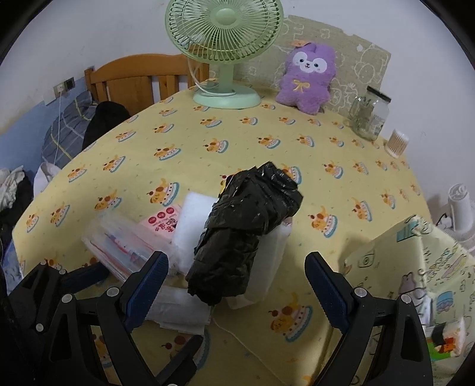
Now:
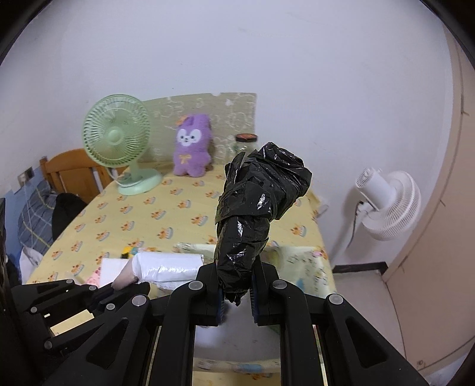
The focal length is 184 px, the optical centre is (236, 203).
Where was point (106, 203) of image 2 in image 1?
[174, 110]
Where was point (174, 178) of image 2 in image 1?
[277, 106]
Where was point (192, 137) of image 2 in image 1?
[316, 65]
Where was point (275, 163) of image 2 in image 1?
moved
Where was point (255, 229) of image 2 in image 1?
moved
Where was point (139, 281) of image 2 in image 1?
moved
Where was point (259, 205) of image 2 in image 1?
moved
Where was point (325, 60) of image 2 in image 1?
out of view
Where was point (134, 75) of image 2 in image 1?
out of view
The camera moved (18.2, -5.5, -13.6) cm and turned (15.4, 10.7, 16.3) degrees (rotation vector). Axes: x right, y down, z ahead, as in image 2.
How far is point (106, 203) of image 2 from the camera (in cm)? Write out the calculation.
Match in image 1: (174, 110)
Lens distortion: too large to triangulate
Depth by eye ≈ 48.9 cm
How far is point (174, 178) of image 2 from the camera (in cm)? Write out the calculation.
Match in image 1: (277, 106)
Lens distortion: too large to triangulate
Depth by eye ≈ 61.5 cm
